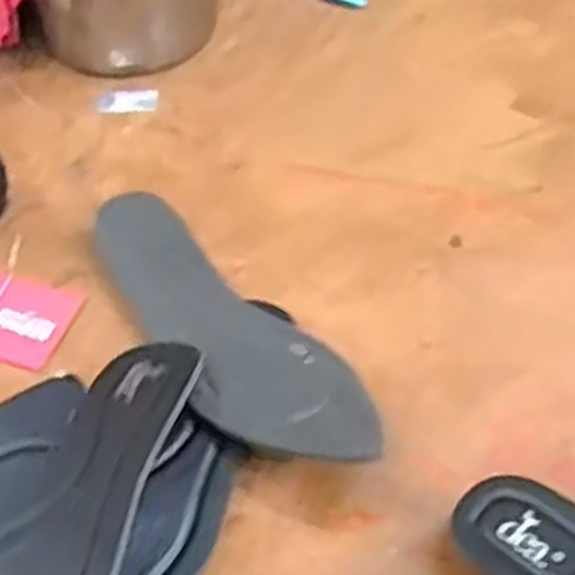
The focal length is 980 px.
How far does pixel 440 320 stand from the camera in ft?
1.826

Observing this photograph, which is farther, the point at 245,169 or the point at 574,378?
the point at 245,169

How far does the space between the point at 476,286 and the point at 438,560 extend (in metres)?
0.172

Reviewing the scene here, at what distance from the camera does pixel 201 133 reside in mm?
652

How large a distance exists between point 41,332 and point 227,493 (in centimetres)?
15.4

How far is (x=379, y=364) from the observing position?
1.771ft

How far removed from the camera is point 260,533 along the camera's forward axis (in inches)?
18.62

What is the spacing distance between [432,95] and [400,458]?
11.84 inches

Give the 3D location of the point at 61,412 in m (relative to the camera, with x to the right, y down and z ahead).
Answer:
(-0.114, 0.063, 0.488)

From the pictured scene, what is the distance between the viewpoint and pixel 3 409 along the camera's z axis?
508 millimetres

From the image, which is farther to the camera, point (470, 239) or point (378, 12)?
point (378, 12)

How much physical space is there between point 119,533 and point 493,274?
0.908ft

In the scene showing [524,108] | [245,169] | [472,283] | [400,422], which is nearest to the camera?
[400,422]

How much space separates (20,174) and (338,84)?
22.8 centimetres

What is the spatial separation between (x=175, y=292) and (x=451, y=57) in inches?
11.89

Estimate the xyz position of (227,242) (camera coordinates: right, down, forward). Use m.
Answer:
(-0.036, -0.026, 0.590)

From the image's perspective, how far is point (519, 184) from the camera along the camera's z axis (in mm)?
640

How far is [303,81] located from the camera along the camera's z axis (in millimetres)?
696

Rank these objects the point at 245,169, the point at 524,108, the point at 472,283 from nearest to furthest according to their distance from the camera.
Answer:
the point at 472,283
the point at 245,169
the point at 524,108

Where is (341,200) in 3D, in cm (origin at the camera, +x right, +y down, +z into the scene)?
(3.4, -5.4, 61.9)

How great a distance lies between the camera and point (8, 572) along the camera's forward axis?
41.4 cm

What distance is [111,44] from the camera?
0.694 metres
